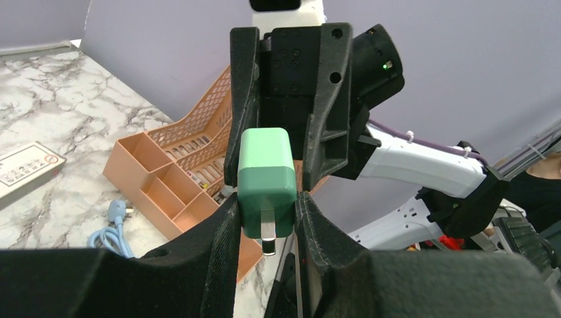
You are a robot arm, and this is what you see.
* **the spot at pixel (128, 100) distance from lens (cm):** 71.4
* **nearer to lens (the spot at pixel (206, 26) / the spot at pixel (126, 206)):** spot at pixel (126, 206)
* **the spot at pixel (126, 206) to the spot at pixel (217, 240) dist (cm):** 50.9
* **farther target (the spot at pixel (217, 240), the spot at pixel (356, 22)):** spot at pixel (356, 22)
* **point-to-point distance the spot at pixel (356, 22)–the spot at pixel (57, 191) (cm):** 65.5
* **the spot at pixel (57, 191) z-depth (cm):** 46.2
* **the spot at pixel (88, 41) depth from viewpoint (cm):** 76.6
